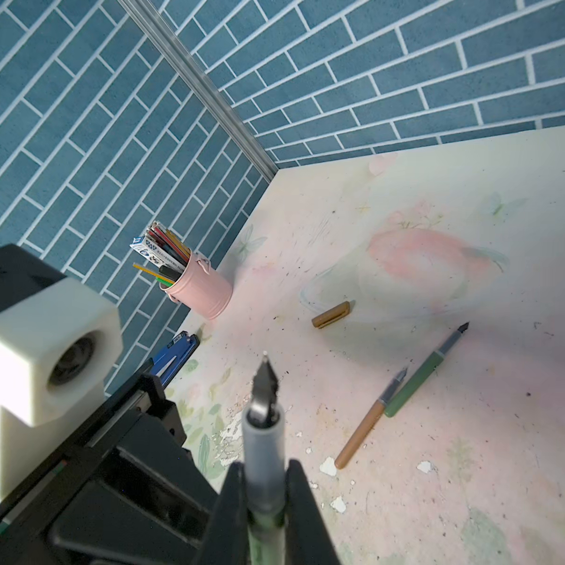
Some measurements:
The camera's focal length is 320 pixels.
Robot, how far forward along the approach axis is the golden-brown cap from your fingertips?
About 32.5 cm, forward only.
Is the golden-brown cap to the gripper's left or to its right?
The golden-brown cap? right.
